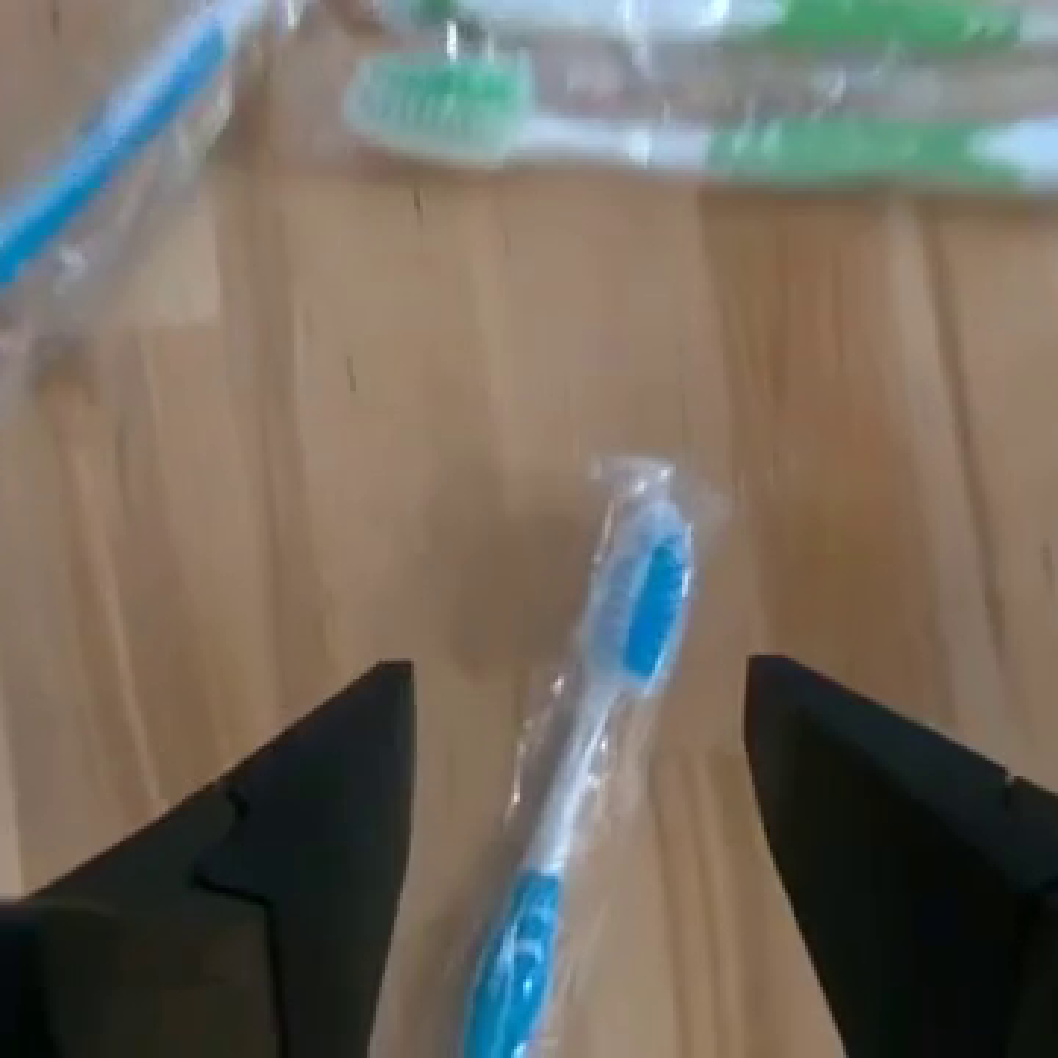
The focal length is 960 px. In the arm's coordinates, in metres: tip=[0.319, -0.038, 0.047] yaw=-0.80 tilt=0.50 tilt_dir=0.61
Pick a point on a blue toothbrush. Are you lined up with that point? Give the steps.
Blue toothbrush: pixel (601, 715)
Spot straight below the gripper: (539, 676)
Gap right in the picture: about 0.010 m
Gap up in the picture: about -0.007 m
Picture right, in the arm's axes = (cos(yaw), sin(yaw)) = (cos(-0.80), sin(-0.80)) = (0.697, -0.717)
Picture up, in the arm's axes = (-sin(yaw), cos(yaw)) = (0.717, 0.697)
Move = gap right * picture right + gap up * picture up = 0.010 * (0.697, -0.717) + (-0.007) * (0.717, 0.697) = (0.002, -0.012) m
New position = tip + move = (0.319, -0.038) + (0.002, -0.012) = (0.321, -0.050) m
Length of the move = sqrt(0.002^2 + (-0.012)^2) = 0.012 m
Lined up (within 0.02 m)? 0.012 < 0.02, so yes
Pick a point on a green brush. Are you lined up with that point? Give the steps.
Green brush: pixel (812, 142)
Spot straight below the gripper: (539, 676)
Gap right in the picture: about 0.050 m
Gap up in the picture: about 0.097 m
Picture right, in the arm's axes = (cos(yaw), sin(yaw)) = (cos(-0.80), sin(-0.80)) = (0.697, -0.717)
Picture up, in the arm's axes = (-sin(yaw), cos(yaw)) = (0.717, 0.697)
Move = gap right * picture right + gap up * picture up = 0.050 * (0.697, -0.717) + 0.097 * (0.717, 0.697) = (0.104, 0.032) m
New position = tip + move = (0.319, -0.038) + (0.104, 0.032) = (0.423, -0.006) m
Length of the move = sqrt(0.104^2 + 0.032^2) = 0.109 m
Lined up (within 0.02 m)? 0.109 >= 0.02, so no
